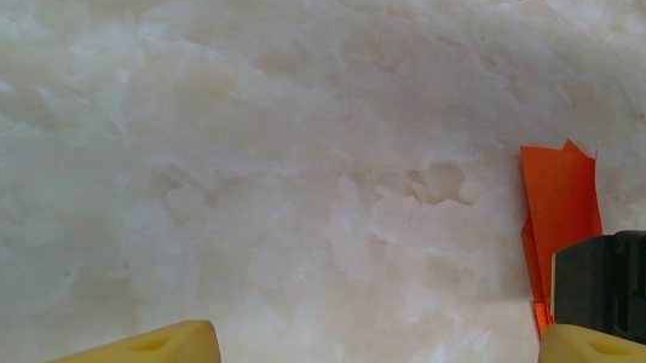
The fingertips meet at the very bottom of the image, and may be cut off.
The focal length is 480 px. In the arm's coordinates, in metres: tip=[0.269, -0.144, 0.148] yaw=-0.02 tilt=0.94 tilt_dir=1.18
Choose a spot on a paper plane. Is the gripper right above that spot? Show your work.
Paper plane: pixel (559, 199)
Going straight down, the gripper lands at: (237, 359)
Offset right in the image: about 0.193 m
Offset up in the image: about 0.102 m
Image right, in the arm's axes = (cos(yaw), sin(yaw)) = (cos(-0.02), sin(-0.02)) = (1.000, -0.020)
Image up, in the arm's axes = (-sin(yaw), cos(yaw)) = (0.020, 1.000)
Move = offset right * image right + offset up * image up = 0.193 * (1.000, -0.020) + 0.102 * (0.020, 1.000) = (0.195, 0.098) m
New position = tip + move = (0.269, -0.144) + (0.195, 0.098) = (0.464, -0.046) m
Length of the move = sqrt(0.195^2 + 0.098^2) = 0.218 m
Lined up (within 0.02 m)? 0.218 >= 0.02, so no
